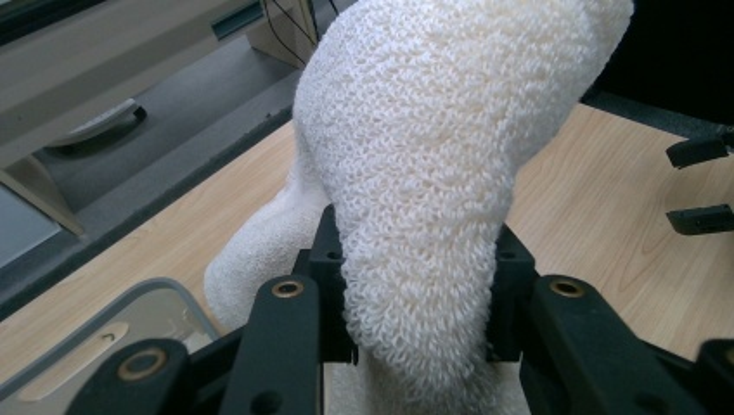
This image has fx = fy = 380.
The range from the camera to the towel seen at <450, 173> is 3 inches.
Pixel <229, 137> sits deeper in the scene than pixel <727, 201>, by 45 inches.
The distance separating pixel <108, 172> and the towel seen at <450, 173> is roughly 70 inches.
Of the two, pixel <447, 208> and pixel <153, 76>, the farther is pixel <153, 76>.
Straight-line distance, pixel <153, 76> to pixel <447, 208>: 57 inches.
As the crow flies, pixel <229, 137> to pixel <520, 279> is 62 inches.
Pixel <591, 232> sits 15 inches from the camera.
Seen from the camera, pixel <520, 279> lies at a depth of 3 inches.
